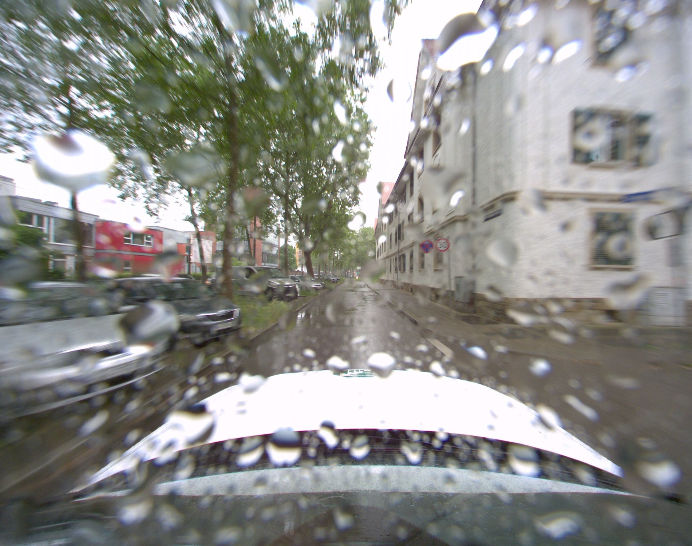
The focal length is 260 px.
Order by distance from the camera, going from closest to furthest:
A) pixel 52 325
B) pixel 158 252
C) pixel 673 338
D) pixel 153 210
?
pixel 52 325 < pixel 673 338 < pixel 153 210 < pixel 158 252

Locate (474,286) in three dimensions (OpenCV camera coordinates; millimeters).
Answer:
(4636, 546, 9702)

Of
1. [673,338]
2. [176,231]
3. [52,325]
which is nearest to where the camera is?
[52,325]

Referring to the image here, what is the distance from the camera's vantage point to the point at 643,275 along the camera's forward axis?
7802mm

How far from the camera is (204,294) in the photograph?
5535 mm

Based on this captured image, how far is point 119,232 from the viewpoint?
29714 millimetres

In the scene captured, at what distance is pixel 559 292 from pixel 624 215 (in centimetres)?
320

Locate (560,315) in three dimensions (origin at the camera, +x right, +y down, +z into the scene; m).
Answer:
(6.02, 1.26, 7.44)

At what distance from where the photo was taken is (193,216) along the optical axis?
67.4 feet

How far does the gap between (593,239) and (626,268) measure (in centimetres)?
140

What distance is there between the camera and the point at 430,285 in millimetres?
14073

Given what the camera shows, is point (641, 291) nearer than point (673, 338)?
No

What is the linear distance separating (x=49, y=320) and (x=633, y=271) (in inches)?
498

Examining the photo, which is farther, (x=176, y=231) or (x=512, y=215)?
(x=176, y=231)

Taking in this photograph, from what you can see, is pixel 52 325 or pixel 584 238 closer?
pixel 52 325

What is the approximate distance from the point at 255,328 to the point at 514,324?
22.7ft

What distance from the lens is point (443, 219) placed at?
12.2 m

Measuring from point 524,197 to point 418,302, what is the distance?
620 centimetres

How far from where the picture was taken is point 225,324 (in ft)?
18.3

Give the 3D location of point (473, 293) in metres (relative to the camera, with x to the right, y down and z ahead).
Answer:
(4.53, 0.79, 9.60)

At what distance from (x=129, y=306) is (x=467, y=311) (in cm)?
935

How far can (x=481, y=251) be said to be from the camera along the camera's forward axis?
9147 mm

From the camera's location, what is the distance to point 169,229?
3736 cm
